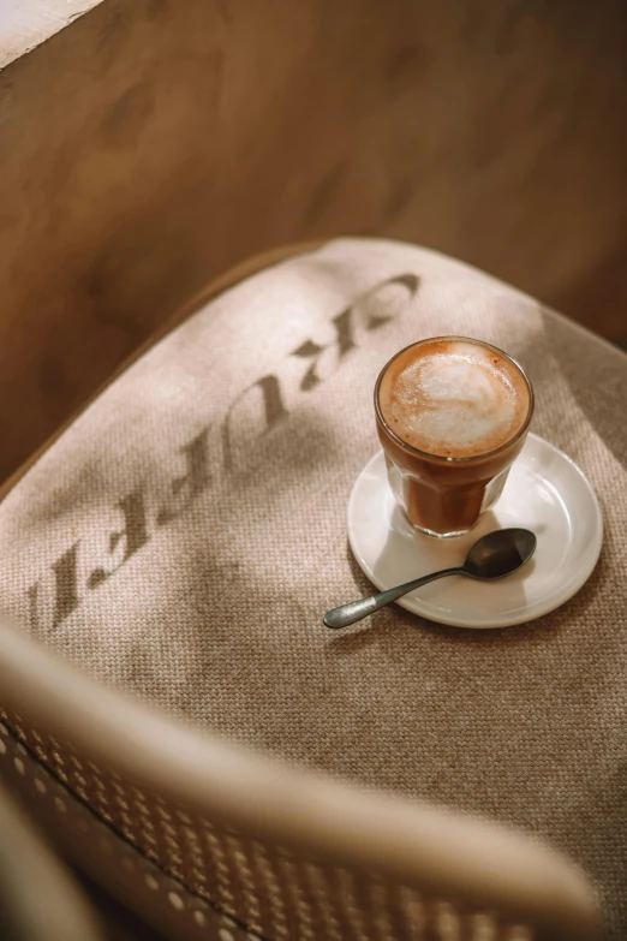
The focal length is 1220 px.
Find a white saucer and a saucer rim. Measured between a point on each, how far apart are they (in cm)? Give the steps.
White saucer: at (519, 504), depth ≈ 70.1 cm
Saucer rim: at (520, 612), depth ≈ 64.7 cm
Gap across the image ≈ 5.6 cm
Depth gap = 70.1 - 64.7 = 5.4 cm
Total distance = √(gap across the image² + depth gap²) = √(5.6² + 5.4²) = 7.8 cm
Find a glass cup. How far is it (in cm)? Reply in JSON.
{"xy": [449, 476], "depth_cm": 64.3}
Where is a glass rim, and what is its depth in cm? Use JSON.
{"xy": [467, 456], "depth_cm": 64.4}
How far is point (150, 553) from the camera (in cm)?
70.2
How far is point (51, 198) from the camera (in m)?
0.836
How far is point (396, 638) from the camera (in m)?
0.654
